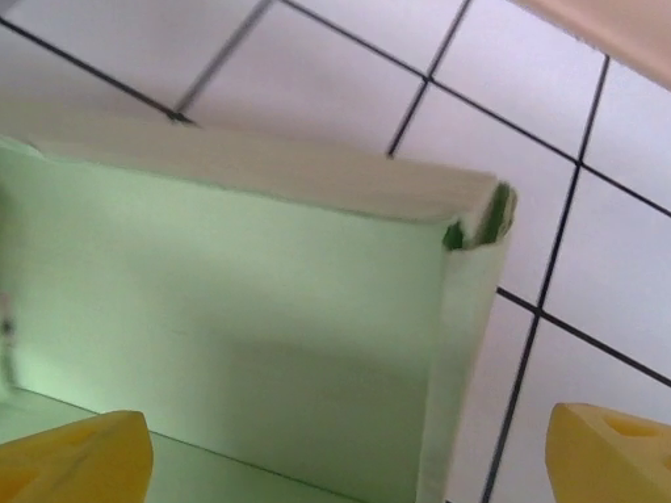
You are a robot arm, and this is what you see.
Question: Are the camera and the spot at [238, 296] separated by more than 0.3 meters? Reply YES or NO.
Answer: NO

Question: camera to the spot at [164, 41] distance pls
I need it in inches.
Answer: 10.3 inches from the camera.

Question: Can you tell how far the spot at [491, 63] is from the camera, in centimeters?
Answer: It's roughly 31.0 centimeters from the lens.

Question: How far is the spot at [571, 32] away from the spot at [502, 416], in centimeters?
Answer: roughly 25.9 centimeters

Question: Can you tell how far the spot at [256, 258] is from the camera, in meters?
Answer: Maybe 0.139 meters.

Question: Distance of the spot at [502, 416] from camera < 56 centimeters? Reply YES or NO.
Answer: YES

